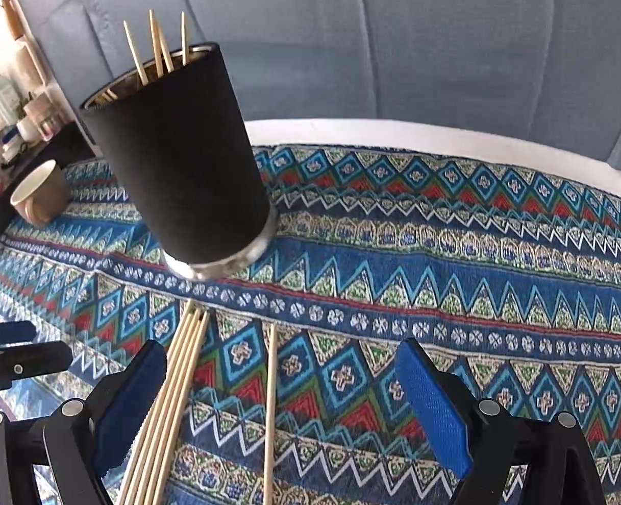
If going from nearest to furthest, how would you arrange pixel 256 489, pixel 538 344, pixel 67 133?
pixel 256 489, pixel 538 344, pixel 67 133

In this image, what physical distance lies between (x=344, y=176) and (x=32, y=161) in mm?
575

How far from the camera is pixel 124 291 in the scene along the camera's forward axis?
0.253m

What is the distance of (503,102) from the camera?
27.8 cm

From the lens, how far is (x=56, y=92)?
417mm

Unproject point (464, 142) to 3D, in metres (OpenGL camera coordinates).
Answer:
(0.182, 0.127, -0.320)

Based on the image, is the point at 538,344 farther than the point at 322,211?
No

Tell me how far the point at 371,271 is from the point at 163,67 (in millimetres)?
230

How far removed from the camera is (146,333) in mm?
222

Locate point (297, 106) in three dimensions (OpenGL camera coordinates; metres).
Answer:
(-0.014, 0.187, -0.374)

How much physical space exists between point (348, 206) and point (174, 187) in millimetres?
152

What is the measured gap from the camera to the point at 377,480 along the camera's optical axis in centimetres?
14.1

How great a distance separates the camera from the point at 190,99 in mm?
156

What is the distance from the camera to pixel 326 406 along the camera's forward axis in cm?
17.5

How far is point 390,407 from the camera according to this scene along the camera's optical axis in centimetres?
16.9

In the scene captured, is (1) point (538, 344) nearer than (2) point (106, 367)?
Yes

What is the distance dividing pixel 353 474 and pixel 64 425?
0.151 m

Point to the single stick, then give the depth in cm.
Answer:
(269,450), 15.8 cm
